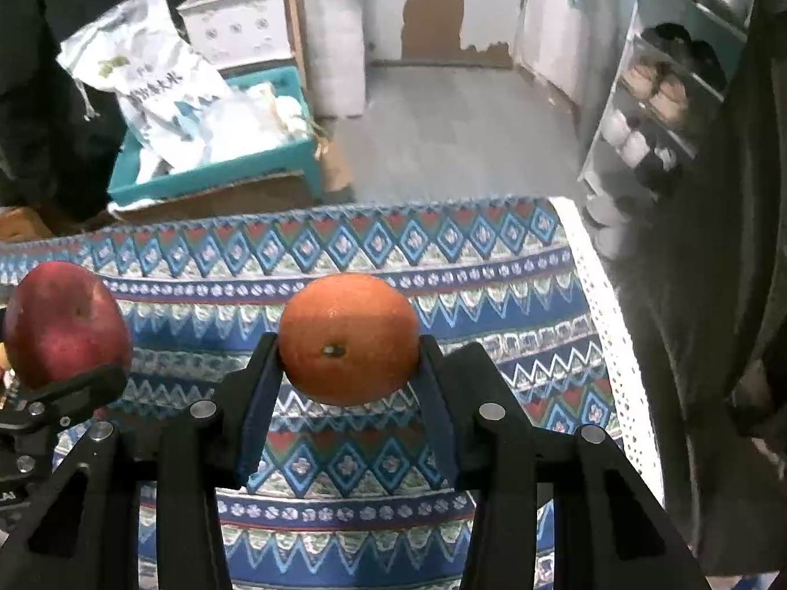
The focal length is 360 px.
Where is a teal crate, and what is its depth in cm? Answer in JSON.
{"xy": [296, 157], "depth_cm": 51.5}
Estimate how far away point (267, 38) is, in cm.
61.3
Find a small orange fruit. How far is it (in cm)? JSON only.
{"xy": [347, 333], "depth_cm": 9.3}
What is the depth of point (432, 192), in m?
0.931
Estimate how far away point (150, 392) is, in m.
0.278
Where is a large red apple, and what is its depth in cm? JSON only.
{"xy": [66, 328], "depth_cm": 11.3}
